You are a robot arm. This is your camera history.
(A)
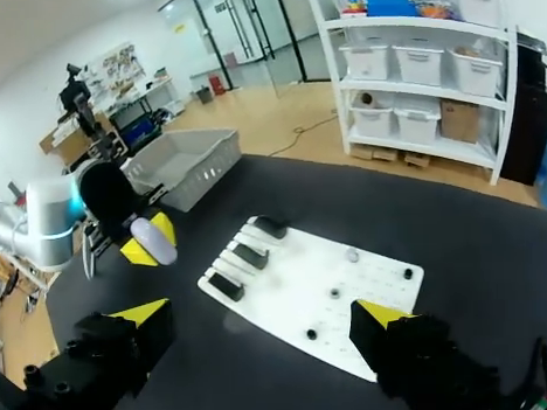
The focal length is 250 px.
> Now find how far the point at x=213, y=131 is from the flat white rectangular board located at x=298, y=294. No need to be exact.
0.5m
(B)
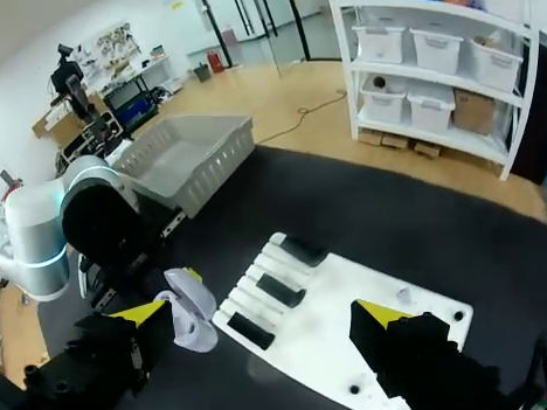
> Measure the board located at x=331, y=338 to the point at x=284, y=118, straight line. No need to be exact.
2.1m
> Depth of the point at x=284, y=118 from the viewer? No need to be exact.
2.2m
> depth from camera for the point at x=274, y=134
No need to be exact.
2.0m
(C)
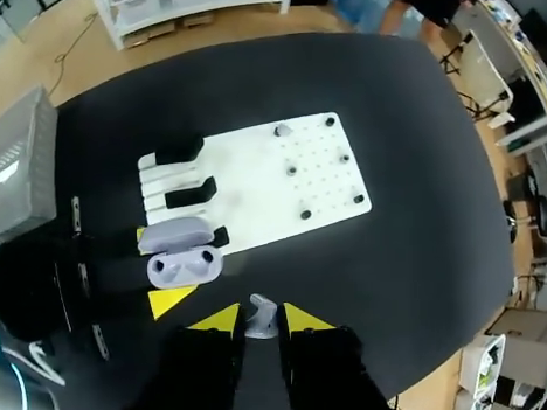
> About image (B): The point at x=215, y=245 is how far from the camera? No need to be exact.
0.4m
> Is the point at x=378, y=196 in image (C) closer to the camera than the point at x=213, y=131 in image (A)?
Yes
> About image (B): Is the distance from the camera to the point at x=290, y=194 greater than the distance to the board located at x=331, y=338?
Yes
